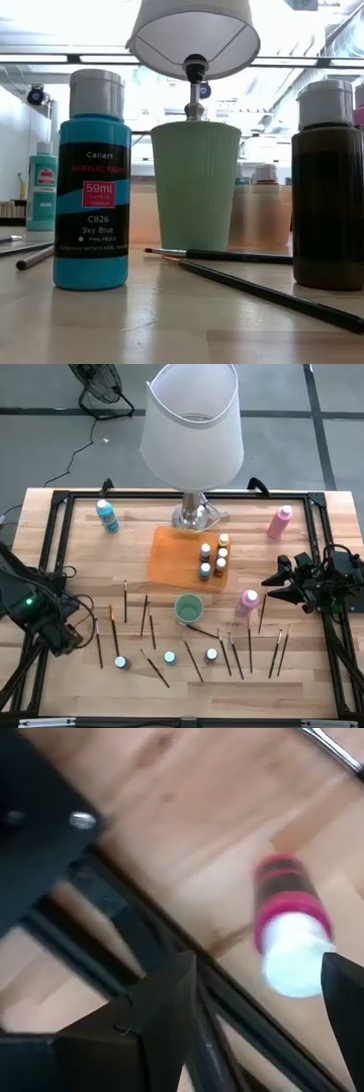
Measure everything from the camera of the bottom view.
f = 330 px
What's the approach distance from the fingertips to the white cap at x=288, y=925? Tell me briefly.
Around 2.1 cm to go.

How far left/right must the TCP travel to sit in line with the white cap at x=288, y=925? Tell me briefly.
It's 1.4 cm right.

In the wrist cam view, is the white cap at x=288, y=925 up or down from where the gripper points, and by how much? Tell me briefly.
Estimate: 0.8 cm up.

